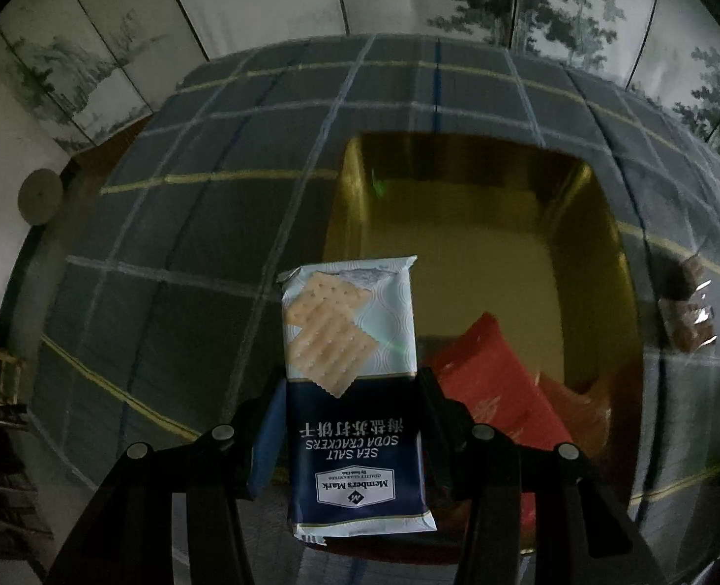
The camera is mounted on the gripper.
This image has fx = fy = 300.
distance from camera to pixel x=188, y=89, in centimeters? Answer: 37.2 cm.
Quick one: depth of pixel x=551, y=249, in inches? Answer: 7.4 in.
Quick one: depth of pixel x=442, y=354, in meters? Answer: 0.140 m.
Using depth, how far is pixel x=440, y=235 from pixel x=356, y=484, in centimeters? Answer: 16.3 cm.
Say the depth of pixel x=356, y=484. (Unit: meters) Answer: 0.098 m.
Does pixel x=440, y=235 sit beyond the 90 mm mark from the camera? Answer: Yes.
